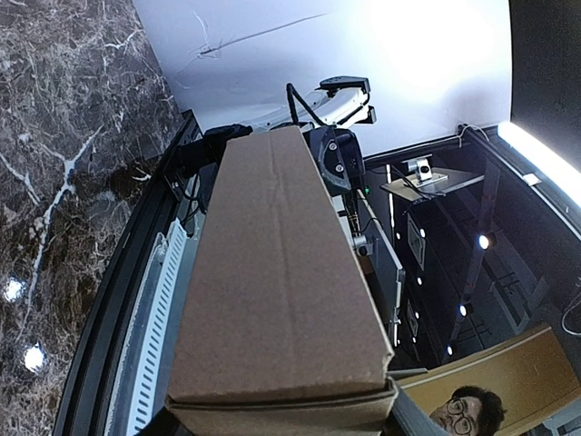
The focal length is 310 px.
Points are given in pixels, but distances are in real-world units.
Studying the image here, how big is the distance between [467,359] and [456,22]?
2.493 m

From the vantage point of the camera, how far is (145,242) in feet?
1.326

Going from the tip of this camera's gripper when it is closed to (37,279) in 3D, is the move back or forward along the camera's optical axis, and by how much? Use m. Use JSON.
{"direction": "forward", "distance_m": 0.116}

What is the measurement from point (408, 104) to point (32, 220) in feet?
2.764

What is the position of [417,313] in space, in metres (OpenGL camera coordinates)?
(2.296, -1.612, -4.824)

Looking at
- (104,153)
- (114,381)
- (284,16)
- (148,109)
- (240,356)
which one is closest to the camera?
(240,356)

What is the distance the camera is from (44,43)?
0.808ft

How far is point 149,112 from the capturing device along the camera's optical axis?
19.74 inches

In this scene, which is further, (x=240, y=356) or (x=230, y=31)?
(x=230, y=31)

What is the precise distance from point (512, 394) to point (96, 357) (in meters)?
2.732

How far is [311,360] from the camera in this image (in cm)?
6.2

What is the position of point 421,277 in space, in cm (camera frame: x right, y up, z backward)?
(223.6, -93.5, -462.3)

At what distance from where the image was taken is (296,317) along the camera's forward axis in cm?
7.2

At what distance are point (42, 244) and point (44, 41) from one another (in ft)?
0.784

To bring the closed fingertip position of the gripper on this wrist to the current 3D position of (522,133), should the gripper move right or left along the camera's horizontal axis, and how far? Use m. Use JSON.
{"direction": "right", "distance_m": 0.578}

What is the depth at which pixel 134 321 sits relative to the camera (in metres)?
0.327

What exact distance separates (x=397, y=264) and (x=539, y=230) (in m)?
3.014

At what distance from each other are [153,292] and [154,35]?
1.928 ft

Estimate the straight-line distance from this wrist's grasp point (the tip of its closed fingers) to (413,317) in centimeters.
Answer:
567.9

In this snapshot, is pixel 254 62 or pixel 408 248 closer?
pixel 254 62

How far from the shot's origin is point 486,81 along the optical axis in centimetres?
71.1

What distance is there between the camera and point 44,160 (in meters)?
0.244

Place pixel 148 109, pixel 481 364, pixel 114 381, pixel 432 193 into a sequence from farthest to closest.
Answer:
pixel 481 364, pixel 432 193, pixel 148 109, pixel 114 381

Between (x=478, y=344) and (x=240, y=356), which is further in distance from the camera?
(x=478, y=344)

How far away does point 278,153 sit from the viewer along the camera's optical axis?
0.154m

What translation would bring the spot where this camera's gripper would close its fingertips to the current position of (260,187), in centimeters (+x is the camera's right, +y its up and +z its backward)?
(-1.2, 6.7, -3.6)

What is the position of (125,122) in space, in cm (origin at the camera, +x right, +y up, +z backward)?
(-24.0, 14.8, -41.8)
